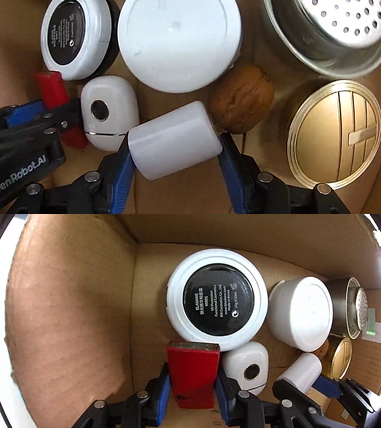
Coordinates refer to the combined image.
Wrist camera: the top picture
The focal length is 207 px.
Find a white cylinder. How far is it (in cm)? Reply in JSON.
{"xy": [174, 144], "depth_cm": 9.1}
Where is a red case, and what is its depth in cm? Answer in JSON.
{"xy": [56, 92], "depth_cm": 12.4}
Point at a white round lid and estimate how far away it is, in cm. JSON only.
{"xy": [179, 28], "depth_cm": 8.2}
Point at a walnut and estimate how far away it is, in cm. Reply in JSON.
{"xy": [241, 98], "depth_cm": 9.1}
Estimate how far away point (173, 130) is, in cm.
9.1
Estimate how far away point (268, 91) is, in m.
0.090
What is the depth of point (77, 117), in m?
0.127
